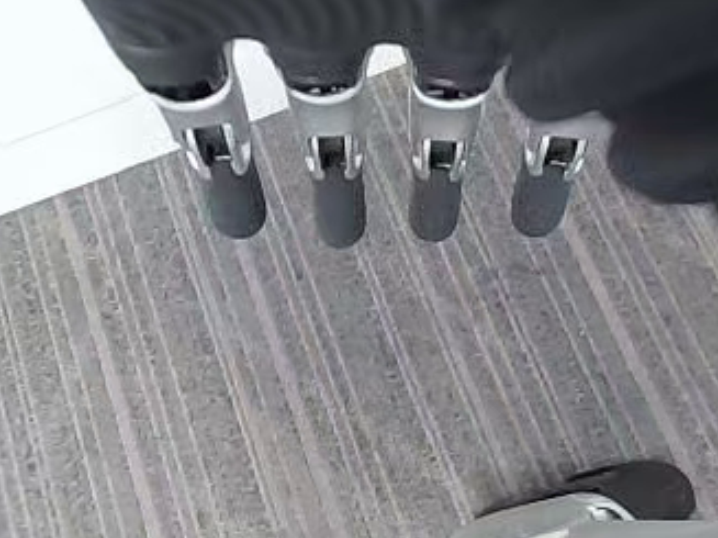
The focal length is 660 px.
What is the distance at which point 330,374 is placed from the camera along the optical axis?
650 millimetres

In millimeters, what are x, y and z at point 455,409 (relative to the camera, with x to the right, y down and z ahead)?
(94, 135, 622)

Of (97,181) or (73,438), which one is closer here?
(73,438)

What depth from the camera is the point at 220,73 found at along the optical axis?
11.7 centimetres

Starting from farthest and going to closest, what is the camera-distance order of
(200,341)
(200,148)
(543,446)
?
(200,341)
(543,446)
(200,148)

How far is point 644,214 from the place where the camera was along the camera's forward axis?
0.651 metres

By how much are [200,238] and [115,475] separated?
0.795 feet

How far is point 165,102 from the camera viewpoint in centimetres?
12.9

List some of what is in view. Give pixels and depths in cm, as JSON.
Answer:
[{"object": "striped floor", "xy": [49, 471], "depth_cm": 66.0}]

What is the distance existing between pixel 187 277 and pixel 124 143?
15.5cm

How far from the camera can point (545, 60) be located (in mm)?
72

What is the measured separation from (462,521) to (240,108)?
0.533 m

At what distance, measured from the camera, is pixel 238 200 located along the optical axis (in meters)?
0.175

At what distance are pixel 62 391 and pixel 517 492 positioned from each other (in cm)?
44.7

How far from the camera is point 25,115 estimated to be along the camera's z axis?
0.653m

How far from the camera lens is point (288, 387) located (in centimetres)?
65.2

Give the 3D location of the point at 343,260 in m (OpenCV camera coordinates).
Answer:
(-0.013, -0.008, 0.684)

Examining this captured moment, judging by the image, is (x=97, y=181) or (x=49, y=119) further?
(x=97, y=181)
